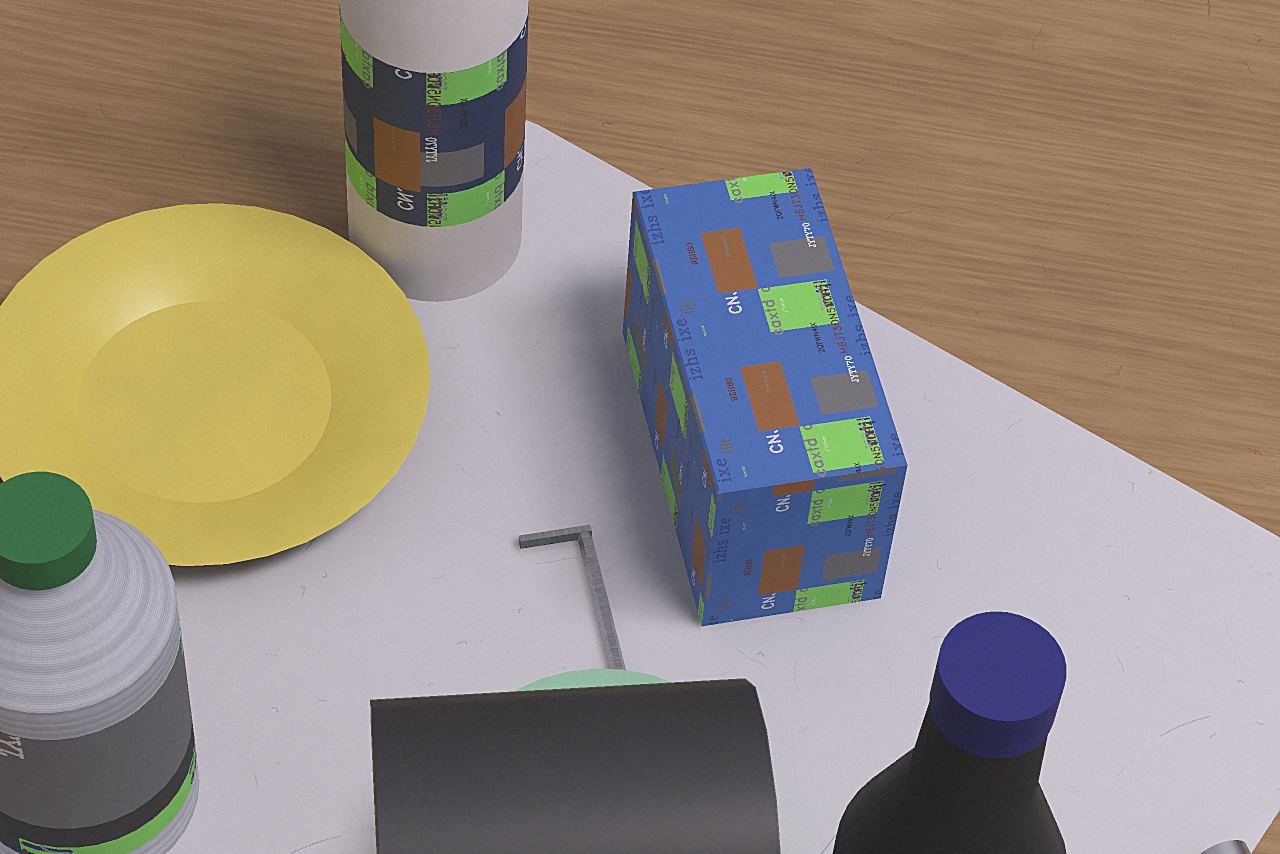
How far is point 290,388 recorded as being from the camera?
1.060 meters

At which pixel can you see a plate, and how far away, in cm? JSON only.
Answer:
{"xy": [213, 377], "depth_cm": 106.1}

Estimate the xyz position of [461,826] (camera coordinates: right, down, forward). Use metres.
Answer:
(-0.027, 0.060, 0.477)

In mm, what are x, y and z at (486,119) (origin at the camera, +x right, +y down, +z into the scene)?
(-49, -99, 1023)

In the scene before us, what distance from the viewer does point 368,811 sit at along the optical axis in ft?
3.189

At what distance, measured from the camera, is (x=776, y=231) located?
1018 mm

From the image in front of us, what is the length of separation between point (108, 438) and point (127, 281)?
61 mm

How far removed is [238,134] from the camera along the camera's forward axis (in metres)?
1.133

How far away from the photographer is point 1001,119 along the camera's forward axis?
115.5 cm

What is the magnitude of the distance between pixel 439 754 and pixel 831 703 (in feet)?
1.734

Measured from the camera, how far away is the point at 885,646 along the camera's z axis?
1.016m

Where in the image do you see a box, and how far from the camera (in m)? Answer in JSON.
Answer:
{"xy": [760, 397], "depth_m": 0.978}

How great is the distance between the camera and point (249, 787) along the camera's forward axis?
97.5 centimetres

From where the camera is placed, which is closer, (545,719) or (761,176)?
(545,719)

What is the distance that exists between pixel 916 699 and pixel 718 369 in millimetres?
123

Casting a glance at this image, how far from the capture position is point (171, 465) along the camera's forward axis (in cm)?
103.9

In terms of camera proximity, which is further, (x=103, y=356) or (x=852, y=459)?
(x=103, y=356)

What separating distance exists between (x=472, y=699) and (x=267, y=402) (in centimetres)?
56.7

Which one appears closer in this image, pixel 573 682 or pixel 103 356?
pixel 573 682
